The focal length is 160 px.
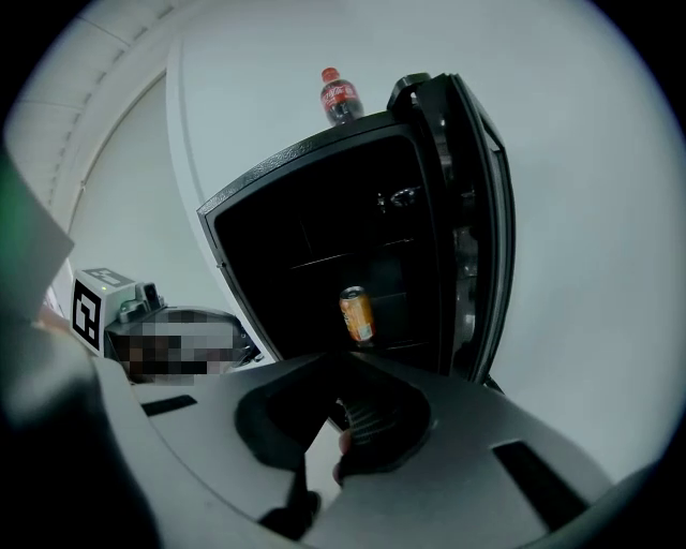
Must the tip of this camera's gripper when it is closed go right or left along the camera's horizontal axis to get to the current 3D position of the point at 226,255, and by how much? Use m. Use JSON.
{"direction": "left", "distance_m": 0.198}

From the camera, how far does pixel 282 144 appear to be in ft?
1.40

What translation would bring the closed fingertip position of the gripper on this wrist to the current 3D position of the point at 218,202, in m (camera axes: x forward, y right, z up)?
(0.103, -0.195, 0.168)

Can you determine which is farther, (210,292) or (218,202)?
(210,292)

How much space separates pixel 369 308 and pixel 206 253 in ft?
2.39

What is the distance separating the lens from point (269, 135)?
41.9cm

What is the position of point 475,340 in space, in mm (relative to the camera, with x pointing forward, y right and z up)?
(171, 175, -89)

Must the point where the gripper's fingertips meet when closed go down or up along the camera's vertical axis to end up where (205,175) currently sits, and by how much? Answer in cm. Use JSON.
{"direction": "up", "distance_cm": 46.3}

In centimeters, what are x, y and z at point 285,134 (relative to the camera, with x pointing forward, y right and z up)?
(41.5, -18.8, 45.4)

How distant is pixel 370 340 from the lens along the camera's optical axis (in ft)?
1.17

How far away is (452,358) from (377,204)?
270mm

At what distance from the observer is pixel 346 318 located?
0.35m

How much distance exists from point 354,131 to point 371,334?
0.37m

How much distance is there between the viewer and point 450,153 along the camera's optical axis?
11.4cm

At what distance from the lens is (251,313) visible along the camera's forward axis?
0.29m

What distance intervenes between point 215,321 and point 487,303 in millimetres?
1056

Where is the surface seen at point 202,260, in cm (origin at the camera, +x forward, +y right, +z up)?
(60.9, -65.5, 6.4)

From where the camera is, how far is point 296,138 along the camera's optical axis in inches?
16.40

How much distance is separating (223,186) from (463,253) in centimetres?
76.2

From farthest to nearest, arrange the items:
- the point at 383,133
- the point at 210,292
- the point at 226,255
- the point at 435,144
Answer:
the point at 210,292, the point at 226,255, the point at 383,133, the point at 435,144

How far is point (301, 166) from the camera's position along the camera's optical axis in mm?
176

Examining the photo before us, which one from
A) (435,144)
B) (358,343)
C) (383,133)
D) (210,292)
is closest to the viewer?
(435,144)

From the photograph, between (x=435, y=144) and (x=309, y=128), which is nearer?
(x=435, y=144)

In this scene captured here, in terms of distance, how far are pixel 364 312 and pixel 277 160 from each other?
0.31 m

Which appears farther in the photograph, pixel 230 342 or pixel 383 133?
pixel 230 342

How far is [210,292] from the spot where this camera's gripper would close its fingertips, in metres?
0.88

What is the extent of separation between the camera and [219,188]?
50.4 cm
